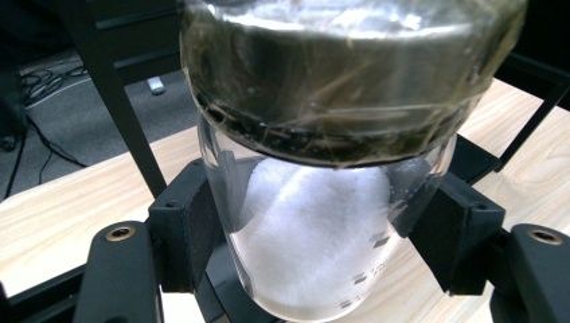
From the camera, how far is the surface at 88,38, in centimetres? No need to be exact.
~12 centimetres.
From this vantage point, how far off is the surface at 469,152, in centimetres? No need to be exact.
~35 centimetres.
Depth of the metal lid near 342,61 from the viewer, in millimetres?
~42 millimetres.
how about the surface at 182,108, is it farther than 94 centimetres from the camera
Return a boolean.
True
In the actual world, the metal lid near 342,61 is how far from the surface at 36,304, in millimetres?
~77 millimetres.
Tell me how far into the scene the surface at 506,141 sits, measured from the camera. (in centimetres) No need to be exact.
~39 centimetres.
